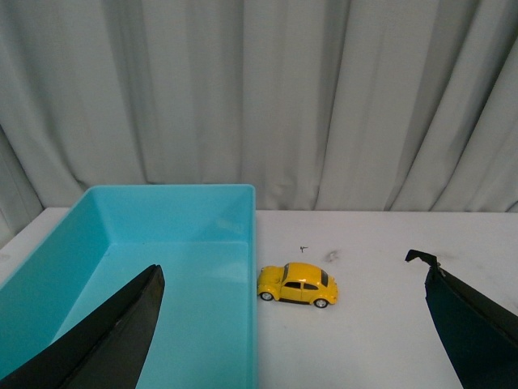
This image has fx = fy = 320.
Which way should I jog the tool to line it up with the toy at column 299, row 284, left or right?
right

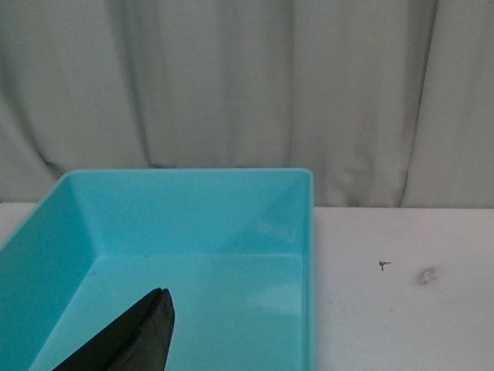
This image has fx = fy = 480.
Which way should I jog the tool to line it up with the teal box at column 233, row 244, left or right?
left

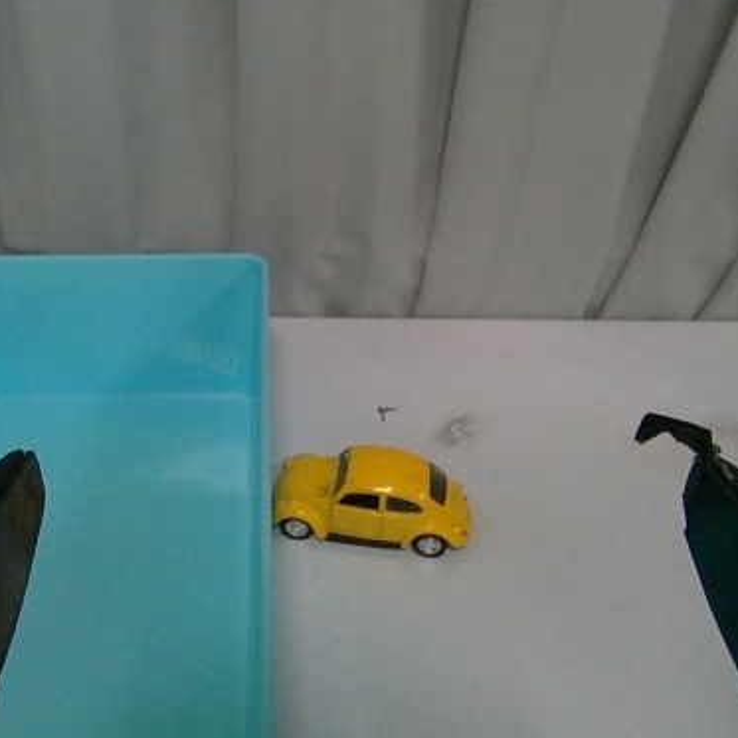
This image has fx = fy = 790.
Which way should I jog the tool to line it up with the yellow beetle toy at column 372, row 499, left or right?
right

